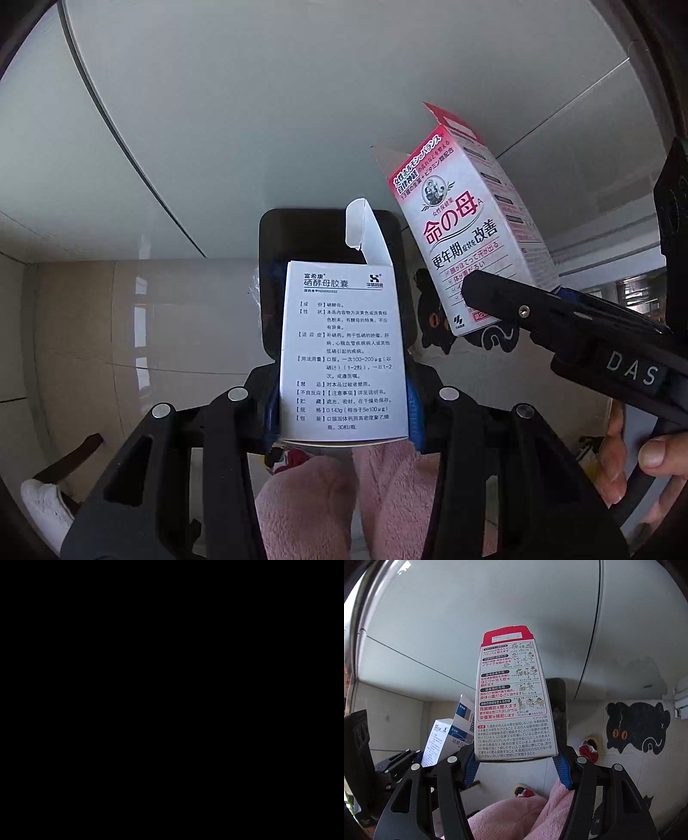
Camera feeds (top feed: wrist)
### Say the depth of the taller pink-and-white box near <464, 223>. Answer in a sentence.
Relative to the camera, the taller pink-and-white box near <464, 223> sits at a depth of 12.1 centimetres.

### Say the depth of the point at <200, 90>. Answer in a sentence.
Relative to the camera, the point at <200, 90> sits at a depth of 13.3 centimetres.

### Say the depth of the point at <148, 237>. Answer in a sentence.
Relative to the camera, the point at <148, 237> sits at a depth of 38.4 centimetres.

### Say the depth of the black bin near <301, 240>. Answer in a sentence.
Relative to the camera, the black bin near <301, 240> sits at a depth of 34.3 centimetres.

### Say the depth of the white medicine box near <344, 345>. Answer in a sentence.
Relative to the camera, the white medicine box near <344, 345> sits at a depth of 9.0 centimetres.

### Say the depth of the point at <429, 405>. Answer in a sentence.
Relative to the camera, the point at <429, 405> sits at a depth of 7.3 centimetres.

